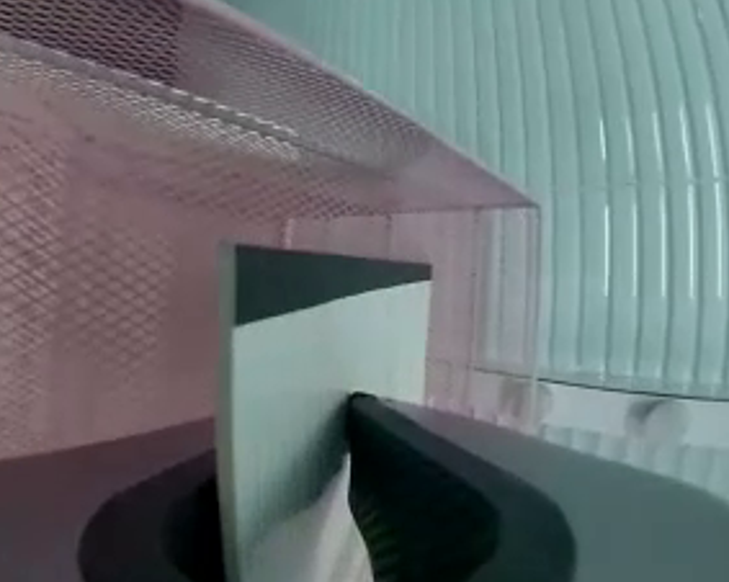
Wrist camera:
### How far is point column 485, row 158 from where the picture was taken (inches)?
Estimated at 12.2 inches.

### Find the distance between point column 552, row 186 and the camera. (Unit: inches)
Its depth is about 11.1 inches.

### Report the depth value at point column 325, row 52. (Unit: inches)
Depth: 16.5 inches.

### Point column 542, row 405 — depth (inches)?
Looks like 11.4 inches.

